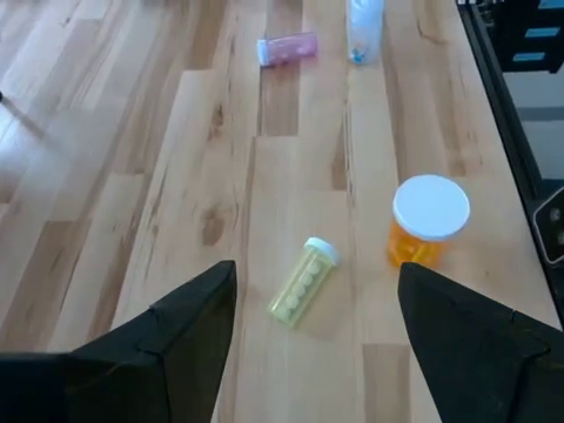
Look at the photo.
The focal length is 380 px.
range to the translucent yellow-green bottle seen at column 320, row 257 from gripper tips (inches) ... 7.2
tool tip to the white cap seen at column 430, row 203 along axis (inches) ... 5.0
the white cap seen at column 430, row 203 sideways correction (inches) ... right 3.0
lateral move to align with the pink bottle seen at column 286, row 48 (inches) ... left 0.6
the pink bottle seen at column 286, row 48 distance from lens (inches) ... 15.9
